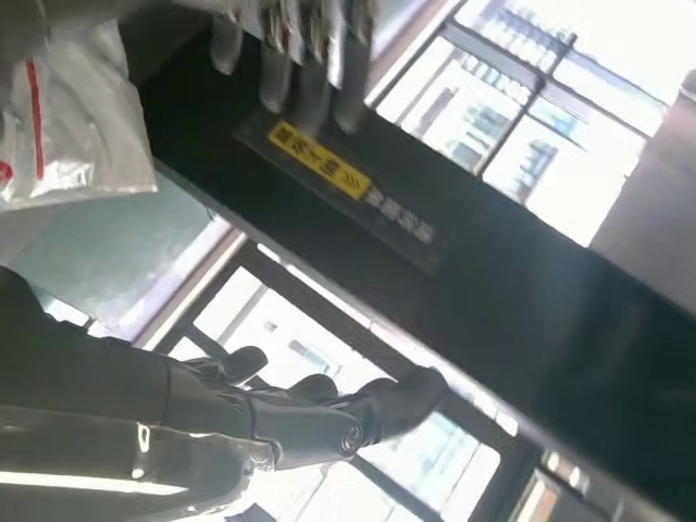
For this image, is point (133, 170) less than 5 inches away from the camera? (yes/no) no
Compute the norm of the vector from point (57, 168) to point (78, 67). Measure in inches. 2.1 inches
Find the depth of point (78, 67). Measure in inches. 9.4 inches
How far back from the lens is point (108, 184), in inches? 10.6 inches
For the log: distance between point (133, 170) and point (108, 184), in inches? 0.7 inches
